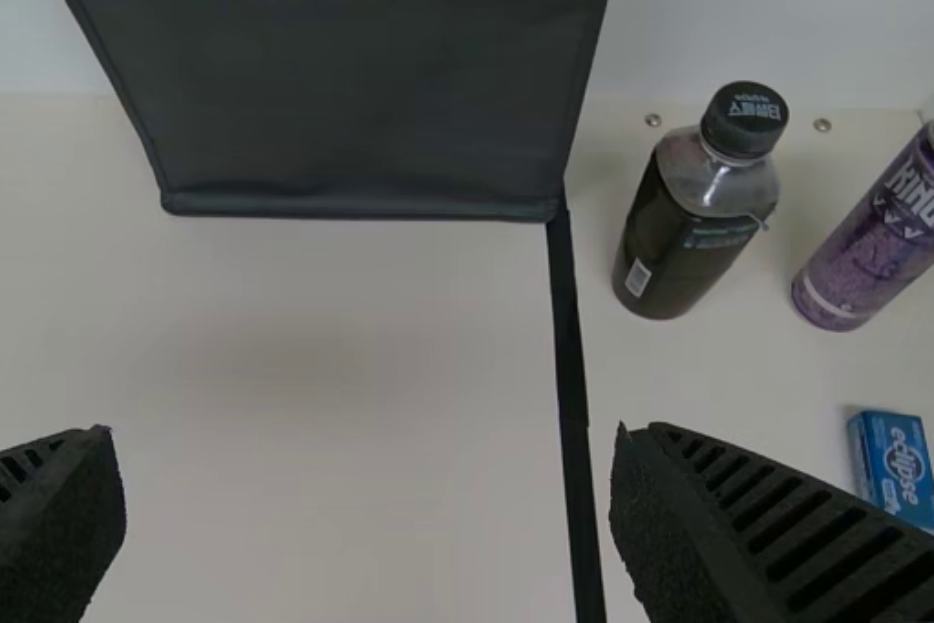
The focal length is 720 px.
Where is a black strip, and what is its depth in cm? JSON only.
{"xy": [565, 298], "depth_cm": 51.5}
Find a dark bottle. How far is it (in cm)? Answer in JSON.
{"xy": [706, 194], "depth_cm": 39.6}
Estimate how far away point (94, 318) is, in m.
0.503
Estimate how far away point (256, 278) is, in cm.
51.9
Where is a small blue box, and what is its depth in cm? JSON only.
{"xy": [889, 446], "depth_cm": 45.0}
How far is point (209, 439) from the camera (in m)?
0.466
